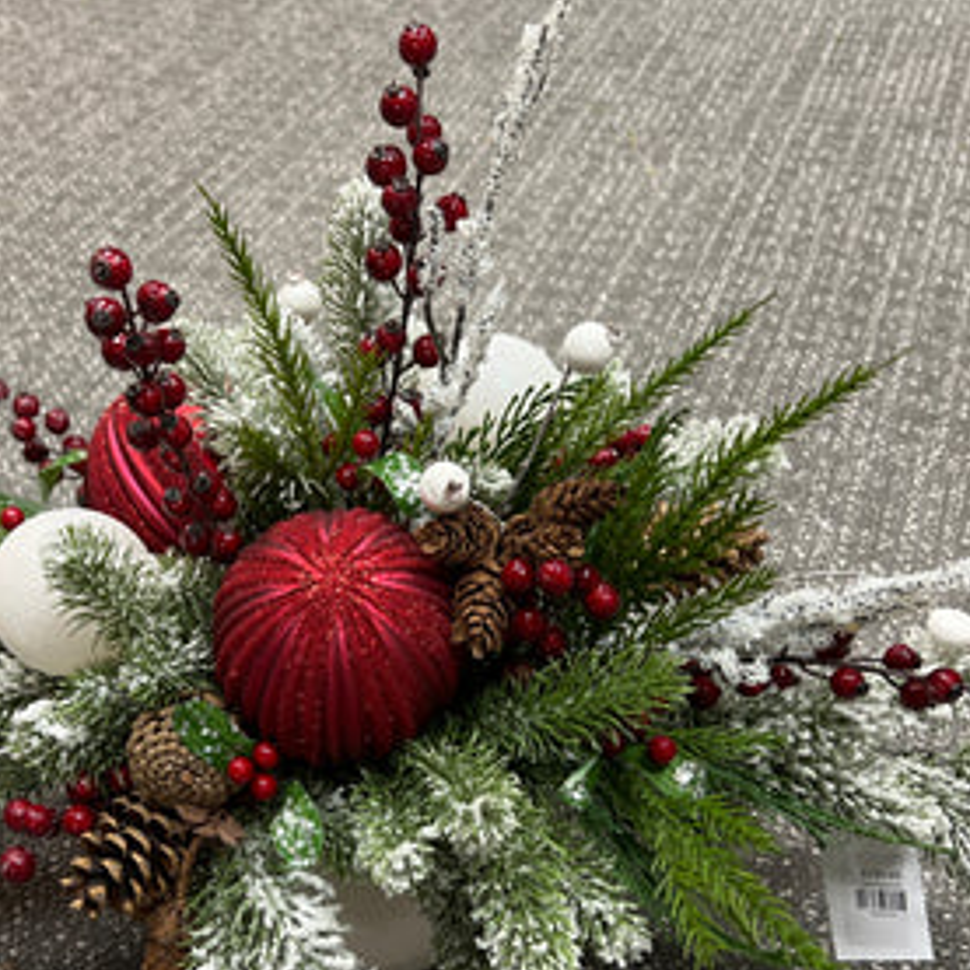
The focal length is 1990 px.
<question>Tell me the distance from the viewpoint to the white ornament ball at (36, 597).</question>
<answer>30.8 inches</answer>
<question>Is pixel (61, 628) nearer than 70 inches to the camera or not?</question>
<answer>yes</answer>
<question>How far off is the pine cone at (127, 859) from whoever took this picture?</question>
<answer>29.1 inches</answer>
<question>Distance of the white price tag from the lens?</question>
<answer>33.4 inches</answer>
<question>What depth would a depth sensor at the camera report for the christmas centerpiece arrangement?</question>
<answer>29.5 inches</answer>
